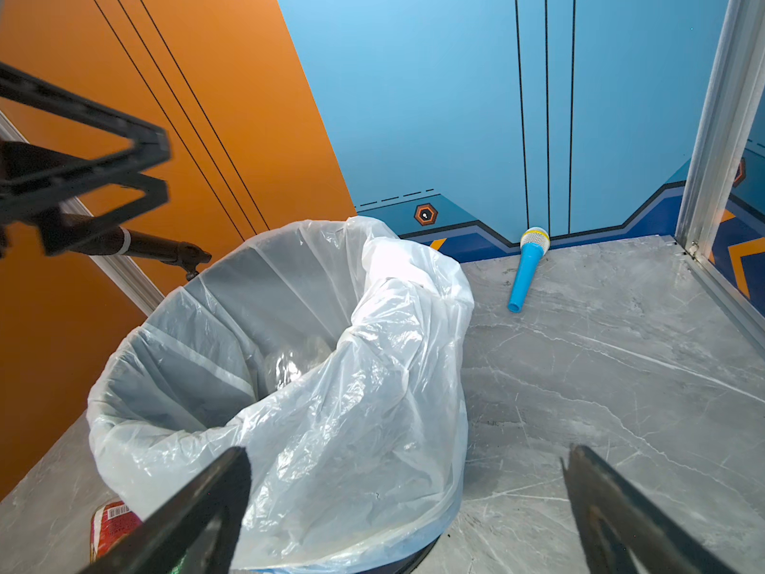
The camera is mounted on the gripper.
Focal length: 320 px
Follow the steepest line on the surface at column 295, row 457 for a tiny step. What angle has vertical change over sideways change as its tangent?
52°

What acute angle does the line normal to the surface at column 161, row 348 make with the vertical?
69°

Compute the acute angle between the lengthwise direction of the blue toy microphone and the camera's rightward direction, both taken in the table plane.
61°

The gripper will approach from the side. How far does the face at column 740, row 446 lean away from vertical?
90°

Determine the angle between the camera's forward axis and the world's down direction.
55°

